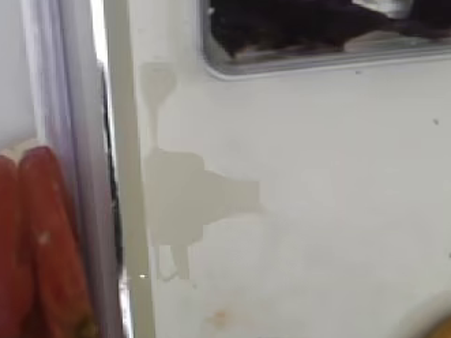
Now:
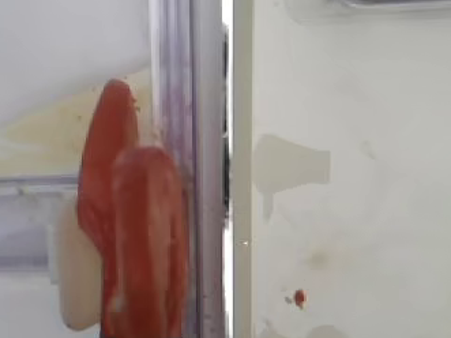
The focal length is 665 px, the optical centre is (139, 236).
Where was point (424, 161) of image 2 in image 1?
[311, 214]
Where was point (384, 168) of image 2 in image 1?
[275, 223]
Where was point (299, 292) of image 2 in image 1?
out of view
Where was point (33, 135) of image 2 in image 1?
out of view
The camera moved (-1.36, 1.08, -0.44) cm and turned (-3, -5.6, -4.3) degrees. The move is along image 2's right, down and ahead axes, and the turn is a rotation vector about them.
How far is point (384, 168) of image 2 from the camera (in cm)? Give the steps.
In image 1: (275, 223)
Lens distortion: small
With the camera's turn undone = (275, 223) rotated by (3, 5.6, 4.3) degrees = (347, 200)
Parallax in x = 347 - 384 = -37 px
Pixels from centre = 347 - 139 = 208 px
Depth = (focal length × move right - pixels from centre × move ahead) / parallax = (665 × (-1.36) - 208 × (-0.44)) / (-37) = (-904.4 - (-91.52)) / (-37) = -812.88 / (-37) = 22.0 cm
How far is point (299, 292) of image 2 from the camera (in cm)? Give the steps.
In image 1: out of view, so can't triangulate
Depth by eye ≈ 23.8 cm
